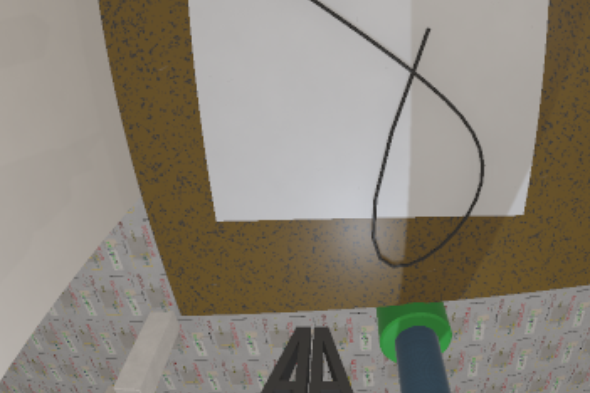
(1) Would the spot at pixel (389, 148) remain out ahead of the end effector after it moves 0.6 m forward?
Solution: No.
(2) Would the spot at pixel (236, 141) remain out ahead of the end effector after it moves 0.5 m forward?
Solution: No.
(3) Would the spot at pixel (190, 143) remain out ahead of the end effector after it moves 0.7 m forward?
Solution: No.
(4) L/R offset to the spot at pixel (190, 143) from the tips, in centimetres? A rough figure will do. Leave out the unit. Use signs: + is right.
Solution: -14
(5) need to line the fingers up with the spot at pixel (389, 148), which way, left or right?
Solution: right
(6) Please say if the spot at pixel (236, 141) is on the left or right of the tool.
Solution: left
